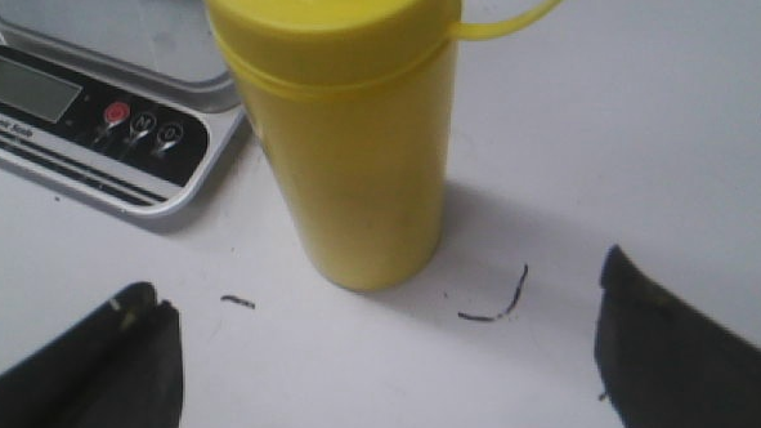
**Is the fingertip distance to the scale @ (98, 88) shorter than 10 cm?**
no

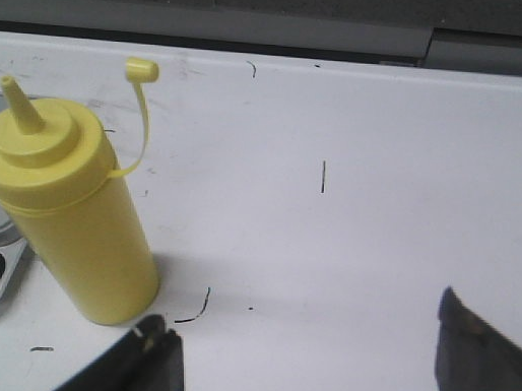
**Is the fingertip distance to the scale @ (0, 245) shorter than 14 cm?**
no

